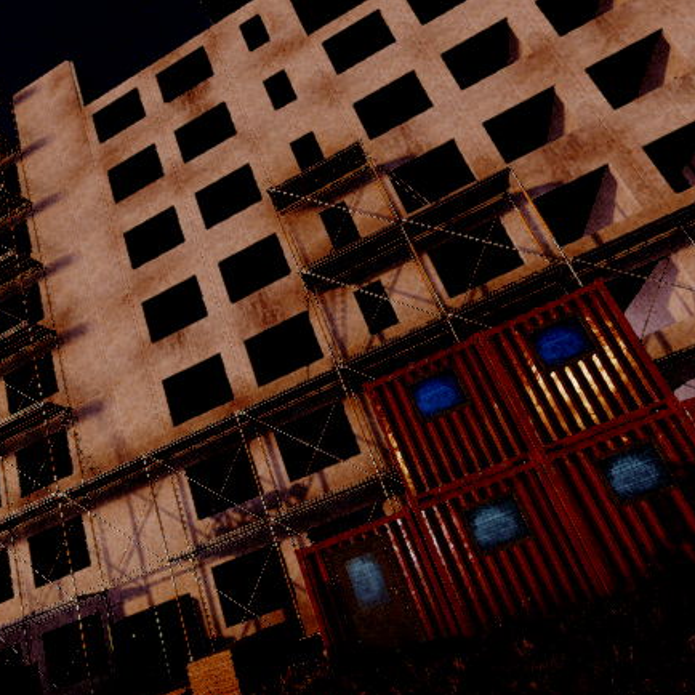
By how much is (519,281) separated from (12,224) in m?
22.9

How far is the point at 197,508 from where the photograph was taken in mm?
19269

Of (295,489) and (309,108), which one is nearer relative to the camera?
(295,489)

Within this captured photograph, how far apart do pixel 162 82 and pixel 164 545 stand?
24.0m

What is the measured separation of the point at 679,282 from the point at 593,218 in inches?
221

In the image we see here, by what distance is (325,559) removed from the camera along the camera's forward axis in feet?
31.7

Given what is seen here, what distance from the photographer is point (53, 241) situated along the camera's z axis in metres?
25.5

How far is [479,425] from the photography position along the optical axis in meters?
9.85

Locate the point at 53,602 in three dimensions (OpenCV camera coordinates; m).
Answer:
(-11.99, 10.42, 19.22)

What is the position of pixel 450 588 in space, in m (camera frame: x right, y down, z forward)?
(1.84, 4.33, 8.93)

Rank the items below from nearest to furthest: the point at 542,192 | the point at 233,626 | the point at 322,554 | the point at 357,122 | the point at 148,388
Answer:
the point at 322,554
the point at 233,626
the point at 542,192
the point at 148,388
the point at 357,122

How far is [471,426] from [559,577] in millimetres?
2970

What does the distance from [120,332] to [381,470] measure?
526 inches

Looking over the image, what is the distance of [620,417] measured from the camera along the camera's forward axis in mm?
9285

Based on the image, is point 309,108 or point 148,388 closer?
point 148,388

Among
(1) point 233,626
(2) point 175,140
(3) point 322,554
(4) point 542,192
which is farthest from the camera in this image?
(2) point 175,140

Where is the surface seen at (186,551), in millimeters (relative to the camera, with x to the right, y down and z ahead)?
(-6170, 7847, 18596)

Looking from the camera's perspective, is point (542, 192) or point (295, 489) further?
point (542, 192)

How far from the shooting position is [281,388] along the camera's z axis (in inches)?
781

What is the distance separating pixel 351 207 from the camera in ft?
71.0

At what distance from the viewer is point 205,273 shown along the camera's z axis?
885 inches

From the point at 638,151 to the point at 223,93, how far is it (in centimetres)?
1799

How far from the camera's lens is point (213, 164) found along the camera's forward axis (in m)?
24.3
